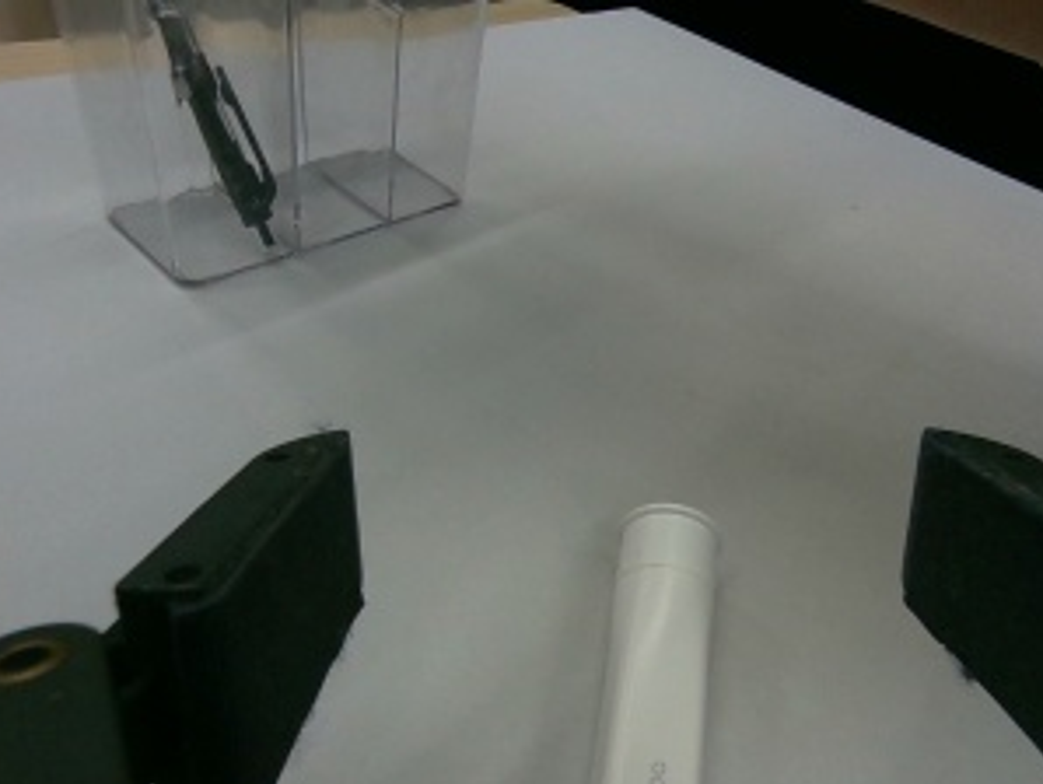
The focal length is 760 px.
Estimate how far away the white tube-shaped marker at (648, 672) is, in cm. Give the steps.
True size ≈ 2.1 cm
Edges: (605, 669), (703, 676)
Apparent size = √((703 - 605)² + (676 - 669)²) = 98 px
Depth = focal length · true size / apparent size = 760 · 2.1 / 98 = 16.3 cm
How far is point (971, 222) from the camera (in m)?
0.423
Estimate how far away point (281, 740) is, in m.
0.076
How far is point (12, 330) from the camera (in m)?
0.221
